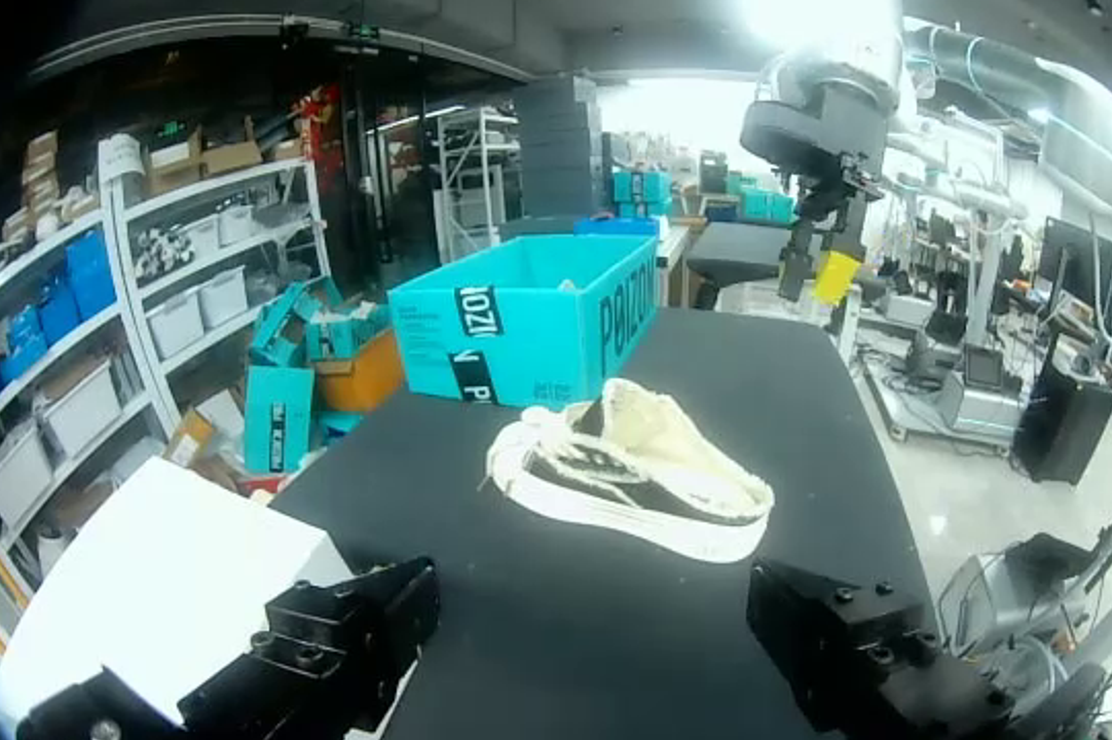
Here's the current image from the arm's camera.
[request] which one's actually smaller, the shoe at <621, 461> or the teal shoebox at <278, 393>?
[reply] the shoe
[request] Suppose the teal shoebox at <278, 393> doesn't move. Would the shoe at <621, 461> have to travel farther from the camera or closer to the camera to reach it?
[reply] farther
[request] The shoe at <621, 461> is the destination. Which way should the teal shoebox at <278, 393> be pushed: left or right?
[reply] right
